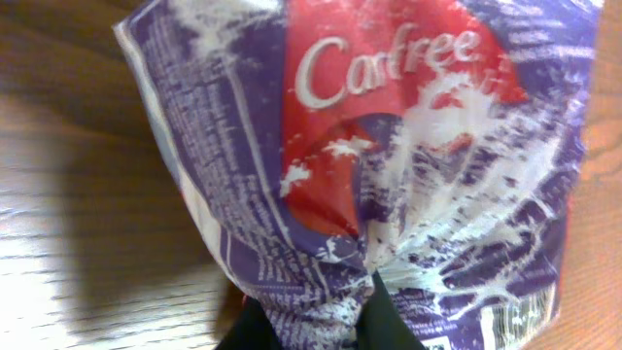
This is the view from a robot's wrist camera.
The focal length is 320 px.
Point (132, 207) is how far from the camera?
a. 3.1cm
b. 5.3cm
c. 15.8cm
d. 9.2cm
d.
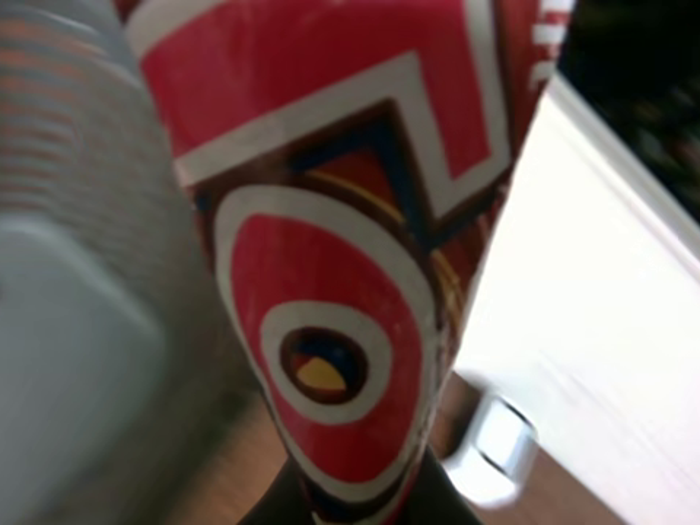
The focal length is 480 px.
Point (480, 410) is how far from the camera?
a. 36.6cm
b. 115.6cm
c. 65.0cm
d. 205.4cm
c.
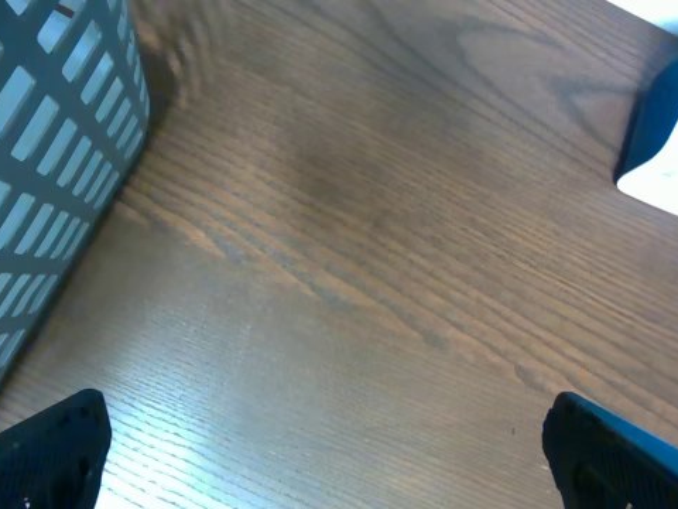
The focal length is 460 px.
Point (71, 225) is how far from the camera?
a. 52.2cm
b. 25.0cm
b.
